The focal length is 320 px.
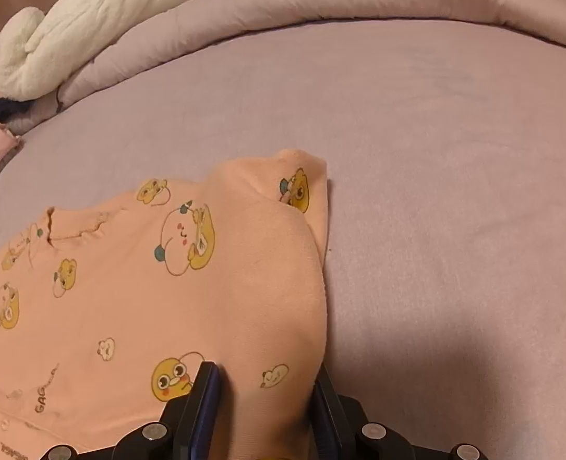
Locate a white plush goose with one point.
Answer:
(117, 0)

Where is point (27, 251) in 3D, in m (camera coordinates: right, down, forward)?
(-0.220, 0.007, 0.216)

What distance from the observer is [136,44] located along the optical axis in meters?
0.419

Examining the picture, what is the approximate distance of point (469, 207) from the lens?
0.143 metres

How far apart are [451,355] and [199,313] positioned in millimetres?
105

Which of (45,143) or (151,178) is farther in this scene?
(45,143)

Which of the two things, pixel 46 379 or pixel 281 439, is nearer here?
pixel 281 439

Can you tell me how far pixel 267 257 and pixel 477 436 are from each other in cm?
10.3

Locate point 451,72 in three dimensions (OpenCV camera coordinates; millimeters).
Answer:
(149, -147, 235)

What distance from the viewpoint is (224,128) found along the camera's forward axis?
0.786 ft

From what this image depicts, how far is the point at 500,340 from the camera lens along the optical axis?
0.327 ft

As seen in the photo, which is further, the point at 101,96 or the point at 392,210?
the point at 101,96

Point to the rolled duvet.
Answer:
(367,0)

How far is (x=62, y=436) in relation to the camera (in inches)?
4.26

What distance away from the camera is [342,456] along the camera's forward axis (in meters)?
0.061

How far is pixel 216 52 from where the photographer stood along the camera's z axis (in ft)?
1.275

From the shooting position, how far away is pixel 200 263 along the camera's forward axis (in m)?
0.143

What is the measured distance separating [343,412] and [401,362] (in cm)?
3.9

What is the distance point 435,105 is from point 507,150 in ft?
0.208
